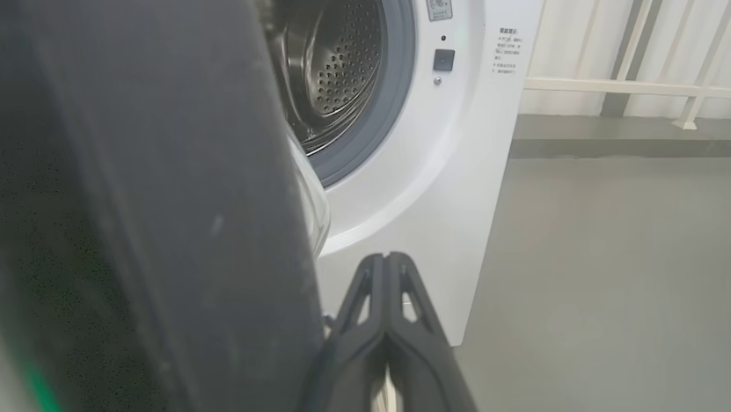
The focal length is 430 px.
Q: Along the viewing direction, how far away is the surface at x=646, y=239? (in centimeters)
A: Around 103.7 centimeters.
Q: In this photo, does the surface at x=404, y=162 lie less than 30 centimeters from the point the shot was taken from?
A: No
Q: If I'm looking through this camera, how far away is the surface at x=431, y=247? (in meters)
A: About 0.547 meters.
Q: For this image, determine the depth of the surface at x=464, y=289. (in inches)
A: Approximately 23.5 inches.
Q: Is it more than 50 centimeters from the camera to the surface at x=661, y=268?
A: Yes
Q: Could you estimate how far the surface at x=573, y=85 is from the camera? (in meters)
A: The depth is 1.393 meters.
